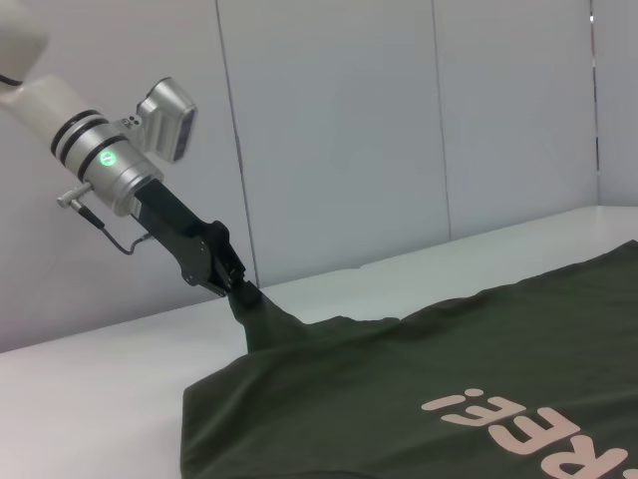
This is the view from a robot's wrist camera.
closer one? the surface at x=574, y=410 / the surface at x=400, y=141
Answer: surface at x=574, y=410
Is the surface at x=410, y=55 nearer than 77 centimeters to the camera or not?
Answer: No.
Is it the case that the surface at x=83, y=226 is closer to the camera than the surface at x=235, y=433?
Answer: No.
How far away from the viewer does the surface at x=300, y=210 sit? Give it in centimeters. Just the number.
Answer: 96
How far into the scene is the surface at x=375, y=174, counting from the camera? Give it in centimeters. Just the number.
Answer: 102
